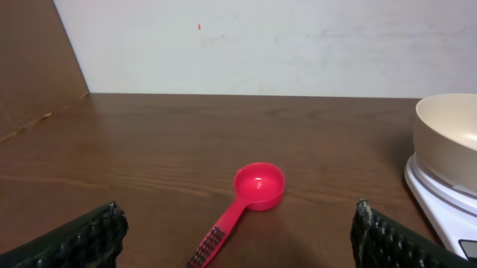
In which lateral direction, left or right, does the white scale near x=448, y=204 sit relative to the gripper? right
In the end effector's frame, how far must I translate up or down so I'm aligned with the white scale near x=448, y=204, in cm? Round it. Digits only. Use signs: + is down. 12
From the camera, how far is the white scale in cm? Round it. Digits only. 27
